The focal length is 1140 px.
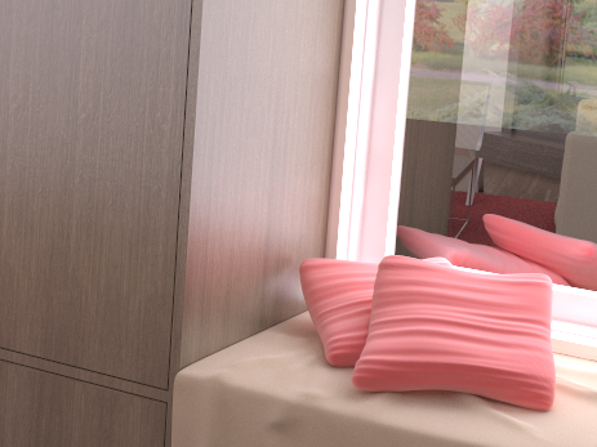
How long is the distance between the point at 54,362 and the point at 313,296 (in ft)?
1.81

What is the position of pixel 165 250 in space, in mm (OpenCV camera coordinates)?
(-254, 51, 2225)

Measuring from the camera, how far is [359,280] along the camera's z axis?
2.52 metres

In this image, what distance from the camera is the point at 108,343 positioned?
232 centimetres

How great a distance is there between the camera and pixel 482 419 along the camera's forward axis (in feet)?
6.78

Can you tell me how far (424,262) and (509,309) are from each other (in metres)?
0.22

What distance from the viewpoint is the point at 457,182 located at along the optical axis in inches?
106

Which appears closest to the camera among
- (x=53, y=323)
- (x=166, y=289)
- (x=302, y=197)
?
(x=166, y=289)

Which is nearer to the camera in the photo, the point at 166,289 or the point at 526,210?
the point at 166,289

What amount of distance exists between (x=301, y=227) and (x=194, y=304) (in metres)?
0.44

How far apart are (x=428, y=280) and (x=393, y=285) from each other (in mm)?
73

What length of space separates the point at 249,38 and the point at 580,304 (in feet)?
3.17

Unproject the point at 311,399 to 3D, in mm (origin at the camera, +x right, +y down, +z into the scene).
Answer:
(25, 321, 2121)

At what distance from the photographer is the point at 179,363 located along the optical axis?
2.25 metres

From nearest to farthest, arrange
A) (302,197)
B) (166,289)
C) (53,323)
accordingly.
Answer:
(166,289)
(53,323)
(302,197)

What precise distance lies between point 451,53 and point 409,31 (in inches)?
4.7

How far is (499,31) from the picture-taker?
102 inches

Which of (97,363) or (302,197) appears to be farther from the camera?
(302,197)

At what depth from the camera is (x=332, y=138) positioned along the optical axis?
106 inches

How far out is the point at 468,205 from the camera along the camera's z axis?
8.80ft

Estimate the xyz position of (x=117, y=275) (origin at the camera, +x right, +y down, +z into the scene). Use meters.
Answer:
(-0.35, 0.10, 2.29)

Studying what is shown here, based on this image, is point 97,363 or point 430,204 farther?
point 430,204

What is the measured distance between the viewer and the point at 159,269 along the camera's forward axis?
7.35 ft
